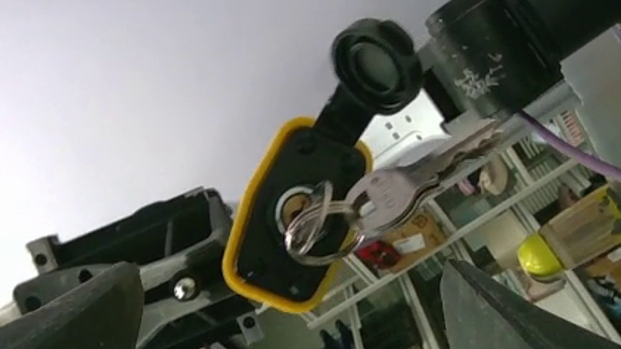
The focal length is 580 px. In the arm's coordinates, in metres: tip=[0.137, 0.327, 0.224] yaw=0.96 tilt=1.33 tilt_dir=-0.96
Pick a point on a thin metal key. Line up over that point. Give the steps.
Thin metal key: pixel (387, 196)
Where the gripper would land: (292, 268)
Offset right in the picture ≈ -0.004 m
Offset up in the picture ≈ 0.004 m
Picture right, in the arm's axes = (cos(yaw), sin(yaw)) = (cos(0.96), sin(0.96)) = (0.574, 0.819)
Picture up, in the arm's axes = (-sin(yaw), cos(yaw)) = (-0.819, 0.574)
Move = offset right * picture right + offset up * picture up = -0.004 * (0.574, 0.819) + 0.004 * (-0.819, 0.574) = (-0.006, -0.001) m
New position = tip + move = (0.137, 0.327) + (-0.006, -0.001) = (0.131, 0.326) m
Length of the move = sqrt((-0.006)^2 + (-0.001)^2) = 0.006 m
Already lined up (within 0.02 m)? 0.006 < 0.02, so yes
